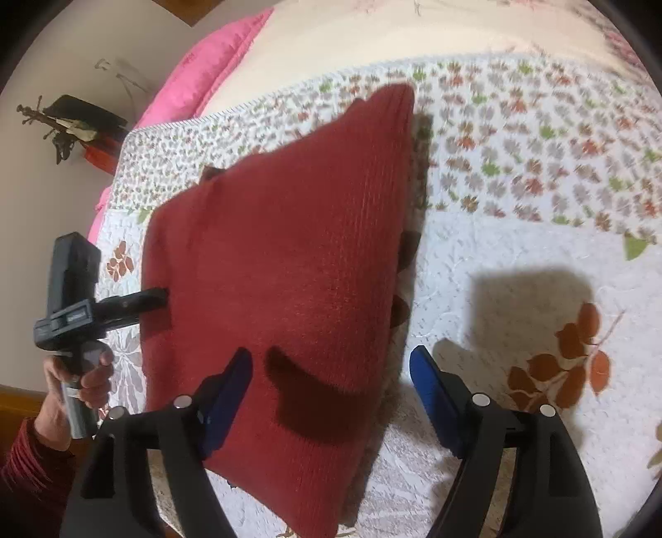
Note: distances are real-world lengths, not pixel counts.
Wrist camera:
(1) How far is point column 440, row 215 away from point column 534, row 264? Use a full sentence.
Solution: The distance from point column 440, row 215 to point column 534, row 264 is 70mm.
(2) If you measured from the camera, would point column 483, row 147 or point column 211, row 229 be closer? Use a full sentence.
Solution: Of point column 211, row 229 and point column 483, row 147, the one nearer the lens is point column 483, row 147.
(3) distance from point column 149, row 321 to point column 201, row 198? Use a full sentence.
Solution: The estimated distance from point column 201, row 198 to point column 149, row 321 is 125mm.
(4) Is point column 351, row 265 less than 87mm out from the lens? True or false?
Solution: false
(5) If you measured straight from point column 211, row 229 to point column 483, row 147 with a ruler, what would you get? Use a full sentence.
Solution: Point column 211, row 229 and point column 483, row 147 sit about 212mm from each other.
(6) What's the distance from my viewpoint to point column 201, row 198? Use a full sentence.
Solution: Judging by eye, point column 201, row 198 is 188mm from the camera.
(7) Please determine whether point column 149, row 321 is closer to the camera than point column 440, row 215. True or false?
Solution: false
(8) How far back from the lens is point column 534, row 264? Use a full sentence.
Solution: Measured from the camera, point column 534, row 264 is 117mm away.
